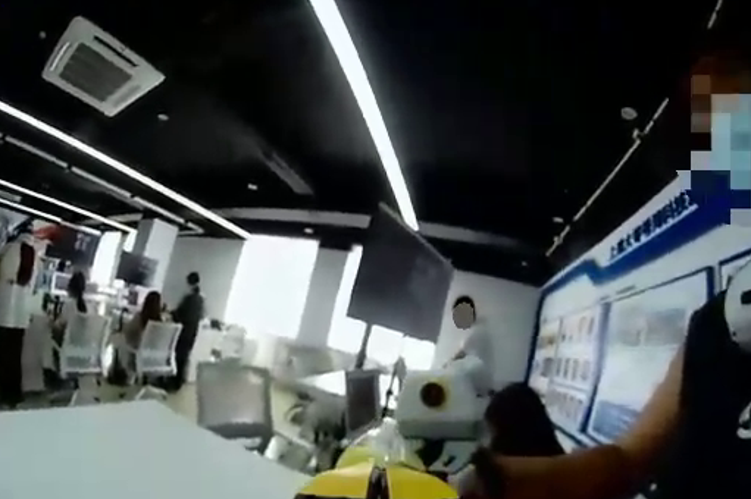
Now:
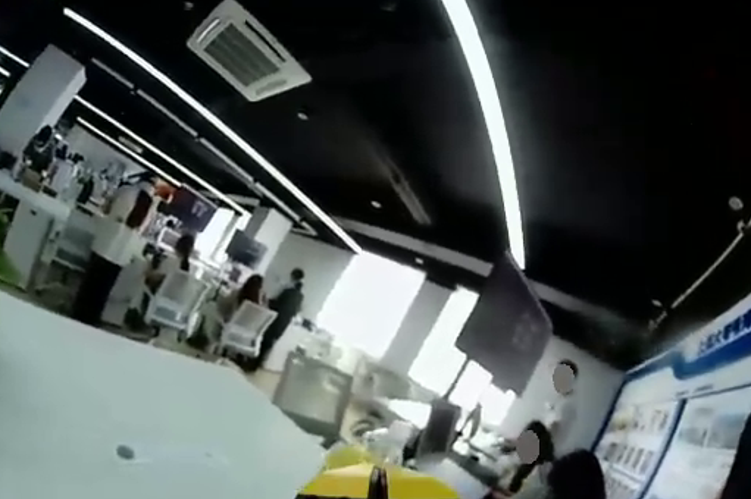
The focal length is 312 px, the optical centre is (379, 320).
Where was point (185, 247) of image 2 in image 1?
[78, 286]
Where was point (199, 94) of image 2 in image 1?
[62, 124]
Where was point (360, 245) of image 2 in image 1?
[248, 230]
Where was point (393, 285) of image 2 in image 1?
[289, 260]
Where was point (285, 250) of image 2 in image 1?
[177, 256]
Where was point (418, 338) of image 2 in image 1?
[326, 307]
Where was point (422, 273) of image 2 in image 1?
[315, 242]
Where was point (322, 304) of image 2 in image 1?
[226, 300]
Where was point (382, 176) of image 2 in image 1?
[255, 157]
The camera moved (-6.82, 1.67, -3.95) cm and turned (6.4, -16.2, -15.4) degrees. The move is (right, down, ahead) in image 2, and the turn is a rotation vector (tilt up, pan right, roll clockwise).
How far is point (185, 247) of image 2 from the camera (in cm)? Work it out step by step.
Same point in image 1: (78, 286)
Lens distortion: too large to triangulate
Depth ≈ 240.8 cm
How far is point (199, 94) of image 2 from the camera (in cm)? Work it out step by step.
Same point in image 1: (62, 124)
Lens distortion: too large to triangulate
Depth ≈ 247.7 cm
